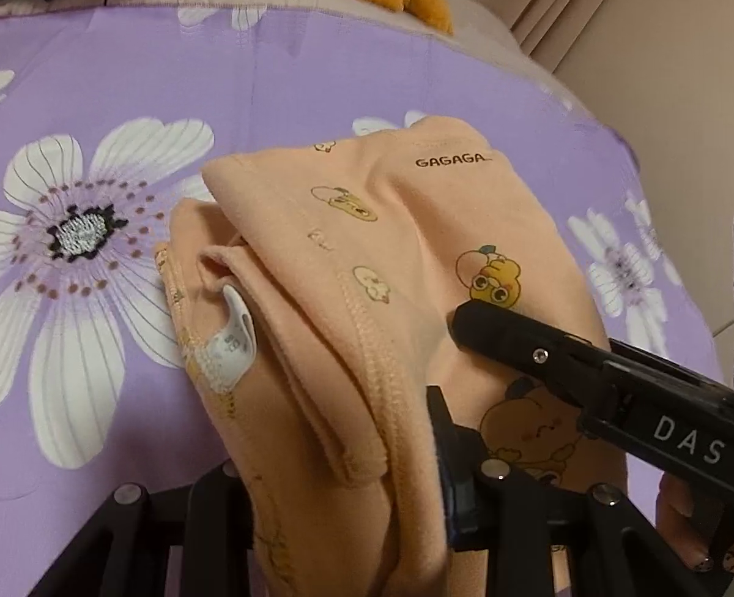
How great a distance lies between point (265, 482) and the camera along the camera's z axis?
7.1 cm

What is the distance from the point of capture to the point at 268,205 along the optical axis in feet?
0.330

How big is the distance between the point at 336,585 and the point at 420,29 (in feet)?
2.016

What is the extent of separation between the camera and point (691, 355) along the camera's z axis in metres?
0.427

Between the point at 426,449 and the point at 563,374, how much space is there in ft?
0.176

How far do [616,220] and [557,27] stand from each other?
3.779 ft

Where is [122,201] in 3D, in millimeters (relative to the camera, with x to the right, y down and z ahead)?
(-156, -62, 197)

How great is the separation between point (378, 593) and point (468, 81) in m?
0.582

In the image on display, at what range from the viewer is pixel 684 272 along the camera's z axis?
871mm

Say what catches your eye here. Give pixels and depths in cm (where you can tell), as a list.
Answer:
- peach garment (383, 294): 9.7 cm
- purple flowered bedsheet (34, 454)
- white tag (233, 344): 8.4 cm

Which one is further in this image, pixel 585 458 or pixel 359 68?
pixel 359 68

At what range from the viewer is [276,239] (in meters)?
0.091

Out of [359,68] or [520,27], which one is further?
[520,27]

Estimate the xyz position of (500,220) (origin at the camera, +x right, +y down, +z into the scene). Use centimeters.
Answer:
(5.4, -3.2, 14.4)

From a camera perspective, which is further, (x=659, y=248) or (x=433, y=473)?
(x=659, y=248)

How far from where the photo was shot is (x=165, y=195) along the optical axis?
21.3 centimetres

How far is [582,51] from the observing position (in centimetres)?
113.4

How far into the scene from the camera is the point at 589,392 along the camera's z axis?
0.287 ft
